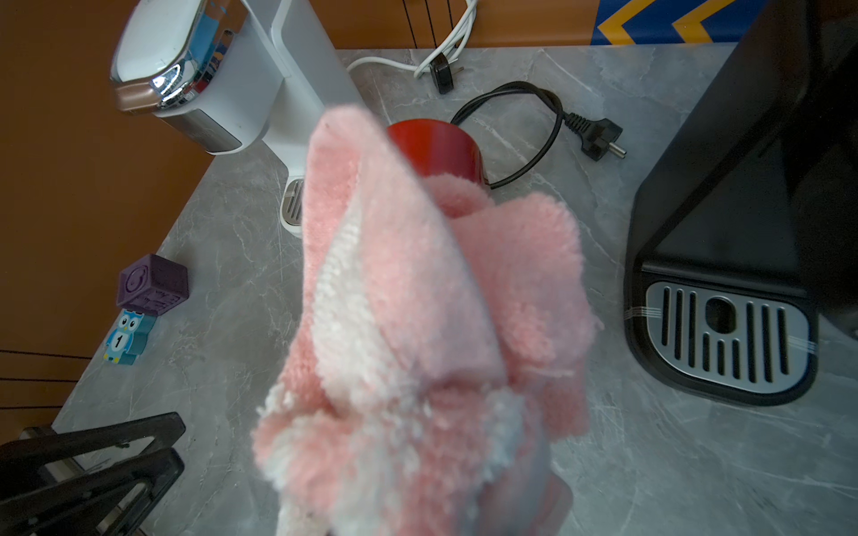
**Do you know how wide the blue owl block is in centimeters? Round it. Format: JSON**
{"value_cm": 5}

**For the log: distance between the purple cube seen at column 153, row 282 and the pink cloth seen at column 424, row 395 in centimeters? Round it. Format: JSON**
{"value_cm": 51}

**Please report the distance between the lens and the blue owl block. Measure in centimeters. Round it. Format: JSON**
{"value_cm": 43}

